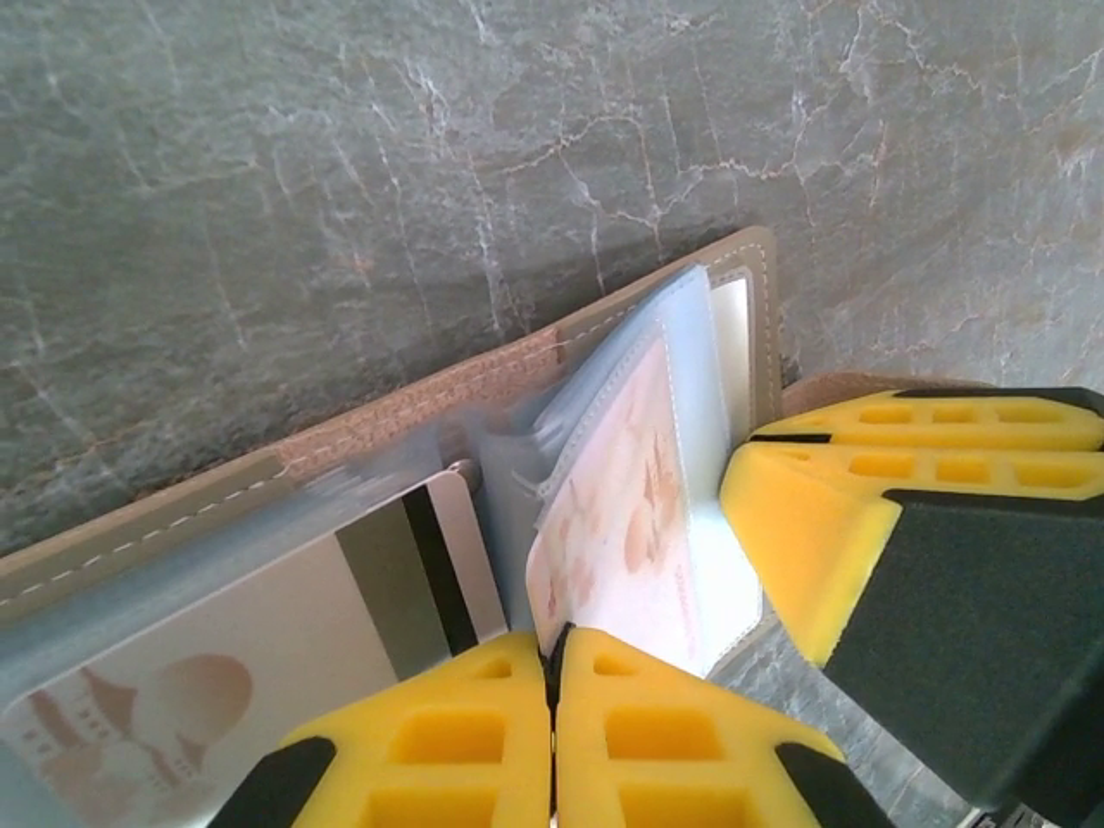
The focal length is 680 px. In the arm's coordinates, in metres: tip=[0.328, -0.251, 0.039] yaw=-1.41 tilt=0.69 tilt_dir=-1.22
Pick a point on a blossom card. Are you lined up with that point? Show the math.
Blossom card: at (621, 501)
Where the gripper would land, going straight down: (494, 619)
Gap right in the image ≈ 0.025 m
Gap up in the image ≈ 0.012 m
Image right, in the arm's axes = (cos(yaw), sin(yaw)) = (cos(-1.41), sin(-1.41)) = (0.160, -0.987)
Image up, in the arm's axes = (-sin(yaw), cos(yaw)) = (0.987, 0.160)
Move = gap right * image right + gap up * image up = 0.025 * (0.160, -0.987) + 0.012 * (0.987, 0.160) = (0.016, -0.023) m
Goal = tip + move = (0.328, -0.251) + (0.016, -0.023) = (0.344, -0.274) m
Length of the move = sqrt(0.016^2 + (-0.023)^2) = 0.028 m
Lined up (within 0.02 m)? 0.028 >= 0.02, so no
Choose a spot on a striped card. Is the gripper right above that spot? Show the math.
Striped card: at (259, 630)
Where the gripper would land, going straight down: (494, 619)
Gap right in the image ≈ -0.033 m
Gap up in the image ≈ 0.014 m
Image right, in the arm's axes = (cos(yaw), sin(yaw)) = (cos(-1.41), sin(-1.41)) = (0.160, -0.987)
Image up, in the arm's axes = (-sin(yaw), cos(yaw)) = (0.987, 0.160)
Move = gap right * image right + gap up * image up = -0.033 * (0.160, -0.987) + 0.014 * (0.987, 0.160) = (0.009, 0.035) m
Goal = tip + move = (0.328, -0.251) + (0.009, 0.035) = (0.337, -0.216) m
Length of the move = sqrt(0.009^2 + 0.035^2) = 0.036 m
Lined up (within 0.02 m)? 0.036 >= 0.02, so no
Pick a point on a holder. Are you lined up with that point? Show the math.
Holder: at (207, 492)
Where the gripper would land, going straight down: (494, 619)
Gap right in the image ≈ -0.034 m
Gap up in the image ≈ 0.028 m
Image right, in the arm's axes = (cos(yaw), sin(yaw)) = (cos(-1.41), sin(-1.41)) = (0.160, -0.987)
Image up, in the arm's axes = (-sin(yaw), cos(yaw)) = (0.987, 0.160)
Move = gap right * image right + gap up * image up = -0.034 * (0.160, -0.987) + 0.028 * (0.987, 0.160) = (0.022, 0.038) m
Goal = tip + move = (0.328, -0.251) + (0.022, 0.038) = (0.350, -0.213) m
Length of the move = sqrt(0.022^2 + 0.038^2) = 0.044 m
Lined up (within 0.02 m)? 0.044 >= 0.02, so no
